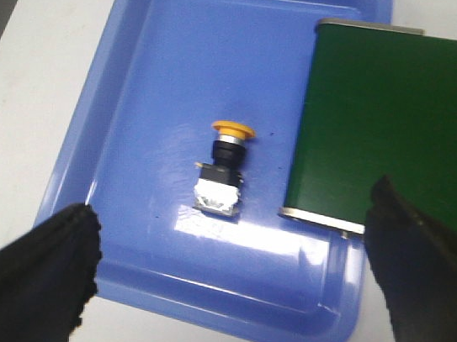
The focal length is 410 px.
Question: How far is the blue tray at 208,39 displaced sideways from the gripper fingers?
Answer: Left: 1.9cm

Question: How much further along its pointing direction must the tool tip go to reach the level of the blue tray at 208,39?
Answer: 32.7cm

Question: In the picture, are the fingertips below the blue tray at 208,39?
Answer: Yes

